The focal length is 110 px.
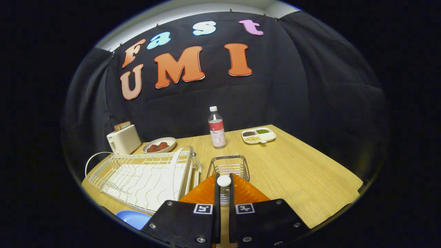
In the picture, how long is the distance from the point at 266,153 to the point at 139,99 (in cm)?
84.2

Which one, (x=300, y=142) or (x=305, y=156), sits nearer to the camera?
(x=305, y=156)

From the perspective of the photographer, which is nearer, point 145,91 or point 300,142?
point 300,142

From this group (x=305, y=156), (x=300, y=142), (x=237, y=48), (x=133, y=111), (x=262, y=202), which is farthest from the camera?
(x=133, y=111)

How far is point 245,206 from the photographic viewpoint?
65 mm

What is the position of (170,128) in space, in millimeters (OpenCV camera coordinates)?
(-347, -2, 680)

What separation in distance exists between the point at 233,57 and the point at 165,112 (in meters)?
0.59

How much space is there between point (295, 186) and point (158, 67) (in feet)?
3.04

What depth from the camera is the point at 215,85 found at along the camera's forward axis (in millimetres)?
619

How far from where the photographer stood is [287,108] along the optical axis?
69.5cm

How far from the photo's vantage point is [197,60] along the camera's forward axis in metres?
0.55

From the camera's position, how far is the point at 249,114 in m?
0.69

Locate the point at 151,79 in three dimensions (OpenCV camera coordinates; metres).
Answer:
(-0.483, -0.370, 0.562)

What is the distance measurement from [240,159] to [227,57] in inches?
25.58

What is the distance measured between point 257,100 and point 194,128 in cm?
44.2

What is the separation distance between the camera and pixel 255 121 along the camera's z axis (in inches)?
28.15

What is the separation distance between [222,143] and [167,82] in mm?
546

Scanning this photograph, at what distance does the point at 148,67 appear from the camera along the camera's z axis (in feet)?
1.73

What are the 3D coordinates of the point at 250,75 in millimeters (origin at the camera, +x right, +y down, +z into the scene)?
(163, -378, 614)

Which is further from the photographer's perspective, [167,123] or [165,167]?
[167,123]

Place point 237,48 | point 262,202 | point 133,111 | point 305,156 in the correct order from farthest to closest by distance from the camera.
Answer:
point 133,111
point 237,48
point 305,156
point 262,202

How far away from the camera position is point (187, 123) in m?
0.68

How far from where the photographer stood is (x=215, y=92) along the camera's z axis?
63.4 cm
